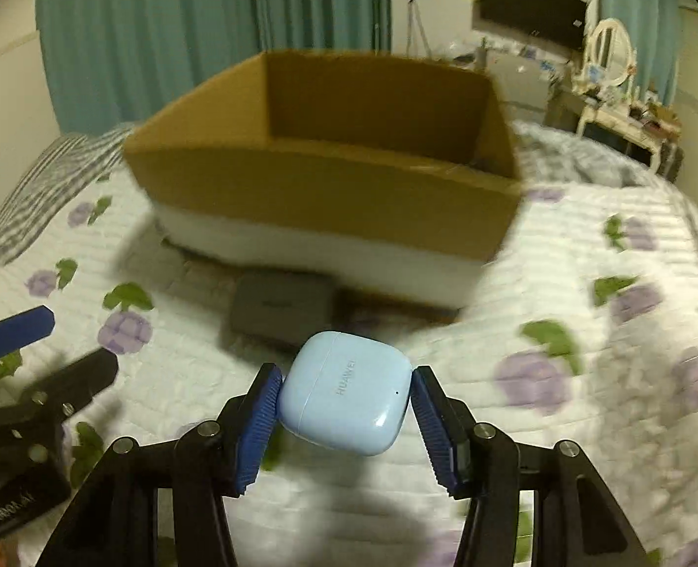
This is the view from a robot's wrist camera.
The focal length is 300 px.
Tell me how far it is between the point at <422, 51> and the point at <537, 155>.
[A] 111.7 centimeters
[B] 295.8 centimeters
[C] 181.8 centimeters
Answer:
C
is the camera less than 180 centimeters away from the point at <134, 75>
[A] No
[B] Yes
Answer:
B
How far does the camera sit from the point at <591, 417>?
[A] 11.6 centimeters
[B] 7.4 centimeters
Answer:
A
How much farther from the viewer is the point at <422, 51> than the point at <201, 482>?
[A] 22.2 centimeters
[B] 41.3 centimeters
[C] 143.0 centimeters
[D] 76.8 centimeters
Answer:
C
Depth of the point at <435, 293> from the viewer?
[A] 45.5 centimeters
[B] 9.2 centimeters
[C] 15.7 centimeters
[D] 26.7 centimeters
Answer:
C
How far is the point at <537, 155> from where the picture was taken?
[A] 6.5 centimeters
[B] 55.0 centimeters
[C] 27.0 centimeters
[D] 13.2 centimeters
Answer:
C
